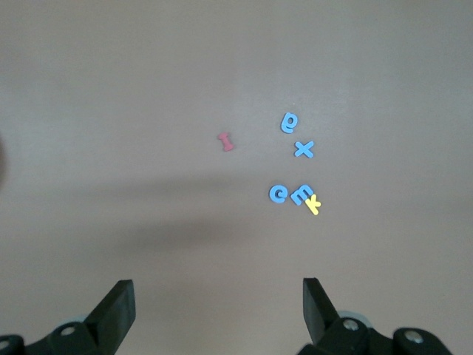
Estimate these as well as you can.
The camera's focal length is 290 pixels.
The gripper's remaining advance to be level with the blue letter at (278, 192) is 35.0cm.
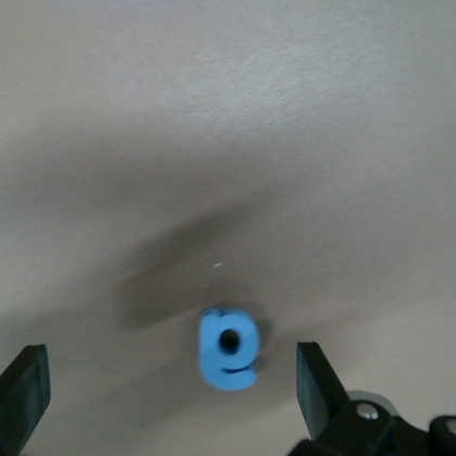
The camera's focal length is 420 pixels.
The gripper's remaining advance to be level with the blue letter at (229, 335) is 1.2cm.
